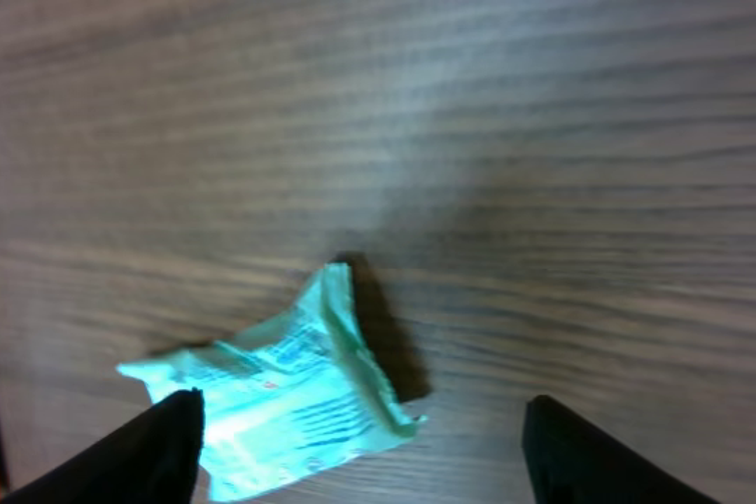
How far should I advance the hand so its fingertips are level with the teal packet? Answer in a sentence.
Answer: The forward offset of the teal packet from the gripper's fingertips along the gripper's pointing direction is 2.5 inches.
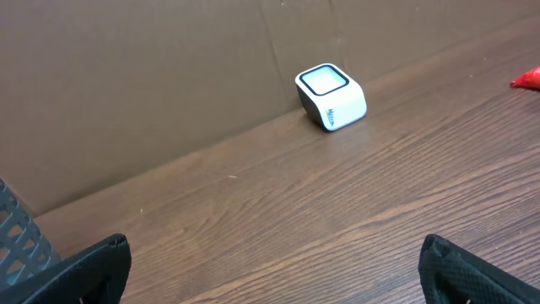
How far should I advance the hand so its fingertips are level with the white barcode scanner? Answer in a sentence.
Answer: The forward offset of the white barcode scanner from the gripper's fingertips along the gripper's pointing direction is 15.9 inches.
